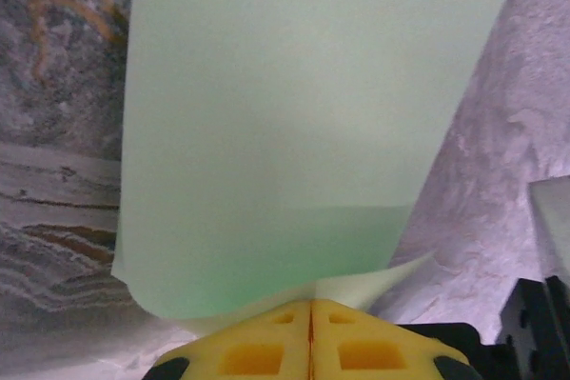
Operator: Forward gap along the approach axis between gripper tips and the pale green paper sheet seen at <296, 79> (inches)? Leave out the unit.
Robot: 0.3
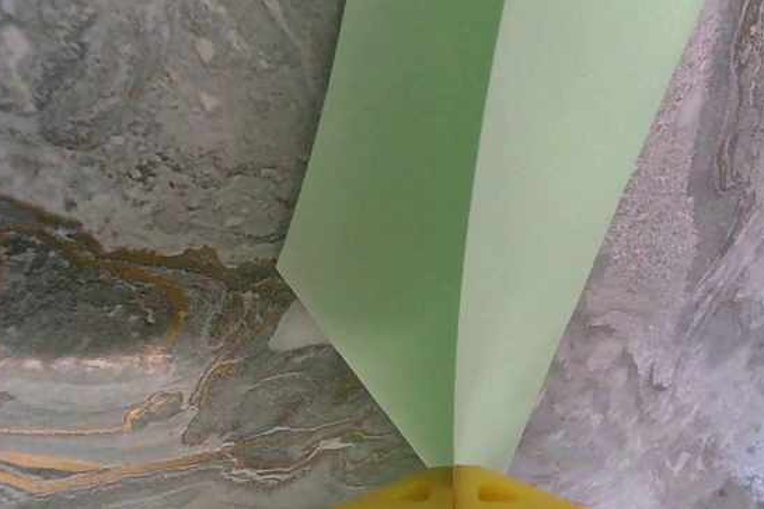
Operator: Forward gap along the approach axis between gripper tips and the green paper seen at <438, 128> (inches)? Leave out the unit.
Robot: 0.5
